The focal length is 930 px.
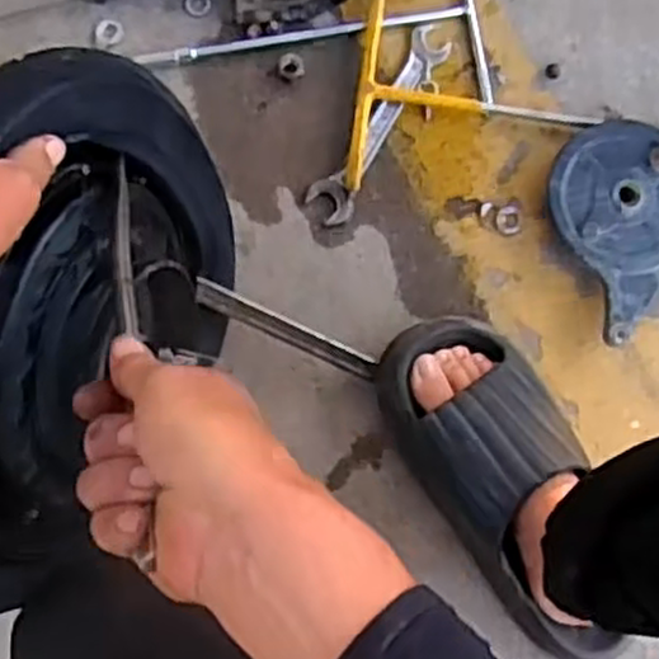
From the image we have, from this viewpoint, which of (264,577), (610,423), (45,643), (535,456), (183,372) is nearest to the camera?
(264,577)

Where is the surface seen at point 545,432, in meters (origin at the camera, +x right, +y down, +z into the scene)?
(0.160, 0.076, 0.692)

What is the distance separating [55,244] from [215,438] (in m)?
0.22

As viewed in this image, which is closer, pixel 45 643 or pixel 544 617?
pixel 45 643

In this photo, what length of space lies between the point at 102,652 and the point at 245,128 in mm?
433

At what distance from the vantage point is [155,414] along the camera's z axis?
358 millimetres

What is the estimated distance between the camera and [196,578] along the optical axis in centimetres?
34.2

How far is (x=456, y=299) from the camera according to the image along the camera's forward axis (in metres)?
0.76

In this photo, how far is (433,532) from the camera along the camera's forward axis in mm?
741

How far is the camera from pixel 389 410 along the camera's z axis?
71.8 cm

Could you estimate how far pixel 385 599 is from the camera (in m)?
0.32

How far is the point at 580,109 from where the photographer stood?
779 millimetres

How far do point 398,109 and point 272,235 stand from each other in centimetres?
14.9

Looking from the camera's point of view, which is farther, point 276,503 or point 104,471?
point 104,471

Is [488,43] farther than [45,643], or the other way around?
[488,43]

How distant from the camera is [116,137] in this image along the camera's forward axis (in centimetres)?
54.0

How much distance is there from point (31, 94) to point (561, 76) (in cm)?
48.2

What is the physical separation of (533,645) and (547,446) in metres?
0.17

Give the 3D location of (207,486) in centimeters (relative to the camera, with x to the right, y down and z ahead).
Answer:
(-4.4, 5.6, 33.5)

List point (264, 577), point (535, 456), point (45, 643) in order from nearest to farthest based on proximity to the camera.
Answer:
point (264, 577)
point (45, 643)
point (535, 456)

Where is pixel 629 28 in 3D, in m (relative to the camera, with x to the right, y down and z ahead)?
(0.256, -0.257, 0.786)

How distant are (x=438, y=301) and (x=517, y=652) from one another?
0.939ft

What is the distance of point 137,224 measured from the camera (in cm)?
57.8
